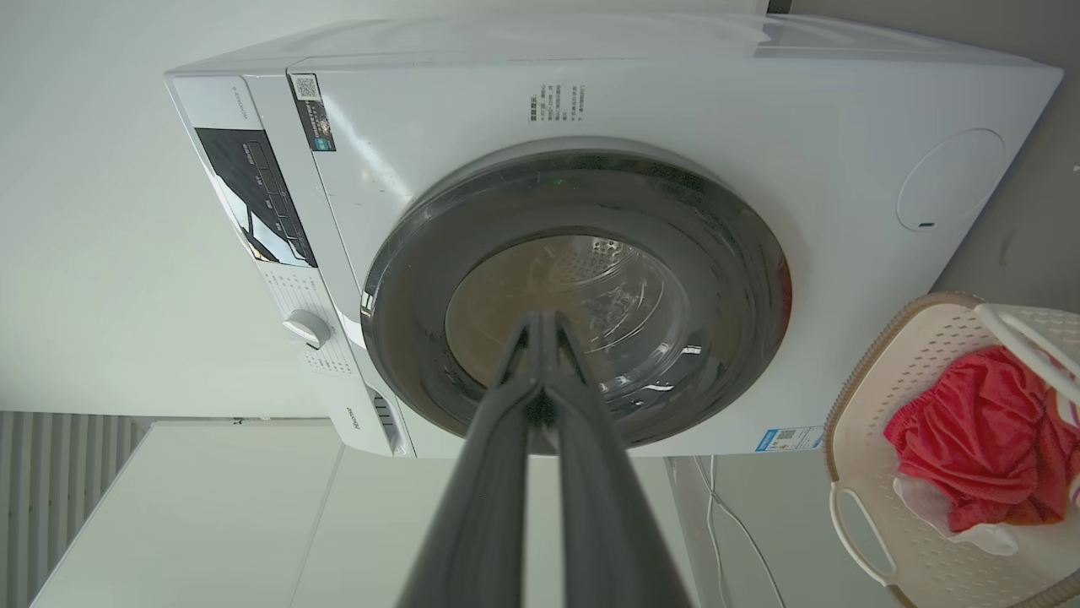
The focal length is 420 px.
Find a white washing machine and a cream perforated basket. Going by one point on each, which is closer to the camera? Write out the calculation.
White washing machine: at (695, 178), depth ≈ 35.1 cm
Cream perforated basket: at (947, 575), depth ≈ 41.0 cm
Comparison: 35.1 < 41.0
Closer to the camera: white washing machine
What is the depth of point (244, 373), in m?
1.31
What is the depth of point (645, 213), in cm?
38.7
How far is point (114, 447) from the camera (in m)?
1.50
